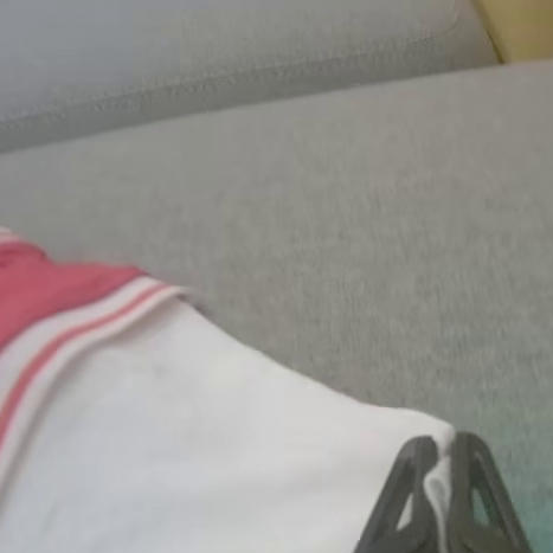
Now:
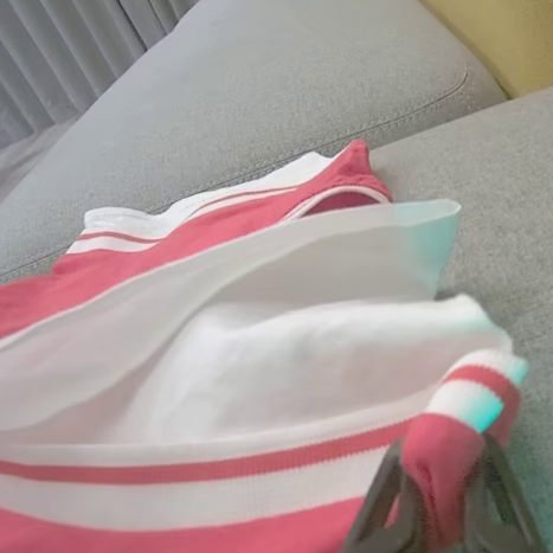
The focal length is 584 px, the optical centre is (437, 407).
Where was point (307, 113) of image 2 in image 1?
[277, 25]
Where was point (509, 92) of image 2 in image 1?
[501, 53]
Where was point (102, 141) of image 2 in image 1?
[37, 8]
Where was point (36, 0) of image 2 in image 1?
out of view
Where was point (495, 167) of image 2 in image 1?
[477, 151]
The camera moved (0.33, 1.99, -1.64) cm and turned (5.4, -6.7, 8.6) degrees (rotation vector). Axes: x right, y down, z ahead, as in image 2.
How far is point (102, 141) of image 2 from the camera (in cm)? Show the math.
In image 1: (37, 8)
Lens distortion: too large to triangulate
Estimated depth: about 58.1 cm
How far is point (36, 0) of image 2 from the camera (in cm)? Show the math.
In image 1: out of view, so can't triangulate
Estimated depth: about 282.1 cm
